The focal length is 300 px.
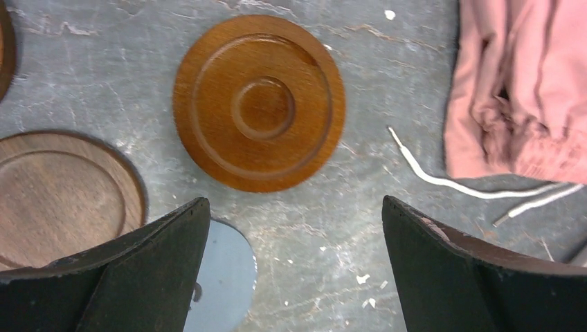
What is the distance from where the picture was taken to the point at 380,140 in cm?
22.7

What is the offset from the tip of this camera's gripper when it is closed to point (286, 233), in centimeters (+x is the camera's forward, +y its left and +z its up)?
(6.5, 0.7, -2.9)

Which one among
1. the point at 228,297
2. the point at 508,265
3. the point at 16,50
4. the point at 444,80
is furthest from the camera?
the point at 444,80

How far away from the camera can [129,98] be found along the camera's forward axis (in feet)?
0.562

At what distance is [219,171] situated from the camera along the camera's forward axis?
184 mm

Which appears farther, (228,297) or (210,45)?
(228,297)

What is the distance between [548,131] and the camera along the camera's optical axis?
0.203 m

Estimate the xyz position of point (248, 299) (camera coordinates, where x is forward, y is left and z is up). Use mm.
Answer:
(210, 35, -93)

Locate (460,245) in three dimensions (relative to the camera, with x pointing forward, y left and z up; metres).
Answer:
(0.085, -0.046, -0.022)

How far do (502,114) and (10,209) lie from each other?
32.8 cm

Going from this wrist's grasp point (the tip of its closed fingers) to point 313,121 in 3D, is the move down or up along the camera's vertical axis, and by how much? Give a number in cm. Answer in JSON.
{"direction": "up", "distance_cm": 4.9}

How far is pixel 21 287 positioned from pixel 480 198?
0.303 meters

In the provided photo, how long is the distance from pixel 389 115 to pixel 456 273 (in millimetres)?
164

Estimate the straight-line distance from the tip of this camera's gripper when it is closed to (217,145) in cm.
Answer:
6.6

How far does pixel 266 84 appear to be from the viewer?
188mm

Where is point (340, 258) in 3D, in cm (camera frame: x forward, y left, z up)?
(23.1, -3.3, -7.1)

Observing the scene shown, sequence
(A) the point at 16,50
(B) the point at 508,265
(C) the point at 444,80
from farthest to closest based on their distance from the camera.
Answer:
(C) the point at 444,80 > (A) the point at 16,50 > (B) the point at 508,265

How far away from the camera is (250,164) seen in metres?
0.191

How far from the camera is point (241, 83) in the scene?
0.597ft

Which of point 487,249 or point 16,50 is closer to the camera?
point 487,249

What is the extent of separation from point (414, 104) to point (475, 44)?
6.0cm

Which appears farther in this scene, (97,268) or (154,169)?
(154,169)

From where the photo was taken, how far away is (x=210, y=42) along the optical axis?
171 mm

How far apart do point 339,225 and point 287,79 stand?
4.44 inches

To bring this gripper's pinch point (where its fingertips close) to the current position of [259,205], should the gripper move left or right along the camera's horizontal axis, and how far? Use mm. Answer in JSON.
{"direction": "left", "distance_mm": 24}

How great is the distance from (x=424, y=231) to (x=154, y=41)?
172mm

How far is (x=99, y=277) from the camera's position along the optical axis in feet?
0.219
